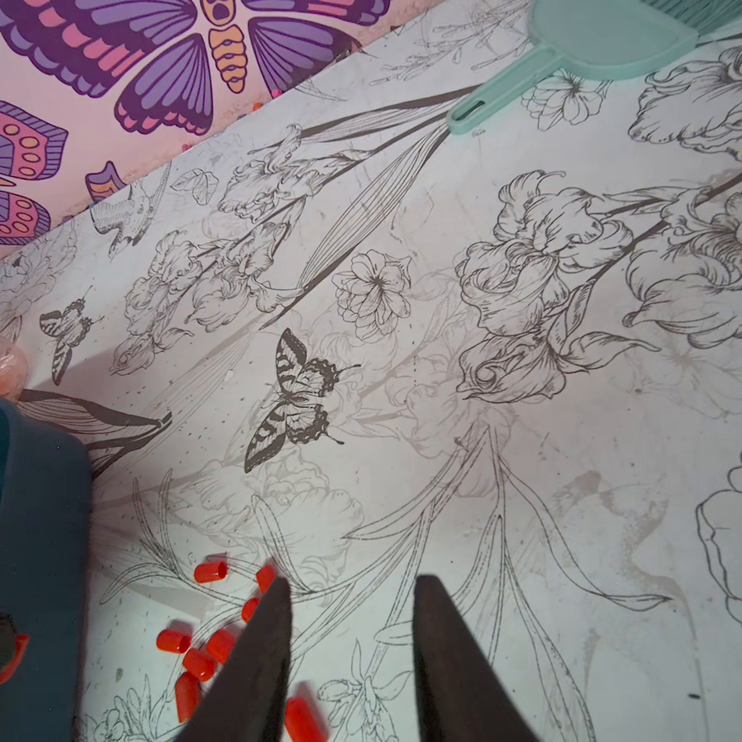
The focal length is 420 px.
For the tool to point directly at the green hand brush, does it move up or down in the camera picture? That's a move up.
Need depth of the green hand brush from the camera. The depth is 26.7 centimetres.
how much to nudge the hand left or right for the green hand brush Around 16.5 centimetres right.
